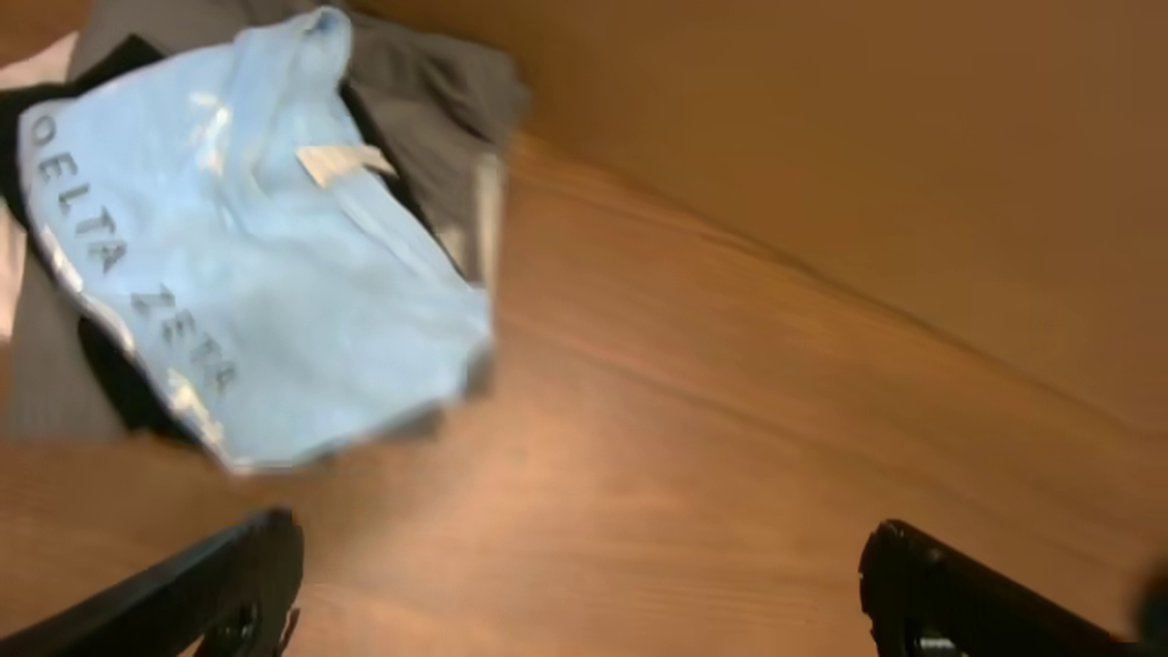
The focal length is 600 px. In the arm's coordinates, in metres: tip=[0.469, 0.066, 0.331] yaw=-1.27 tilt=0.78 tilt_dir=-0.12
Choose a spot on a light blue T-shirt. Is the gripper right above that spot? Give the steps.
Light blue T-shirt: at (274, 291)
Going straight down, the gripper lands at: (393, 490)
Offset right in the picture ~ -0.075 m
Offset up in the picture ~ 0.099 m
Picture right, in the arm's axes = (cos(yaw), sin(yaw)) = (cos(-1.27), sin(-1.27)) = (0.296, -0.955)
Picture up, in the arm's axes = (-sin(yaw), cos(yaw)) = (0.955, 0.296)
Move = offset right * picture right + offset up * picture up = -0.075 * (0.296, -0.955) + 0.099 * (0.955, 0.296) = (0.072, 0.101) m
Target = tip + move = (0.469, 0.066) + (0.072, 0.101) = (0.541, 0.167) m
Length of the move = sqrt(0.072**2 + 0.101**2) = 0.124 m
Lined up (within 0.02 m)? 0.124 >= 0.02, so no
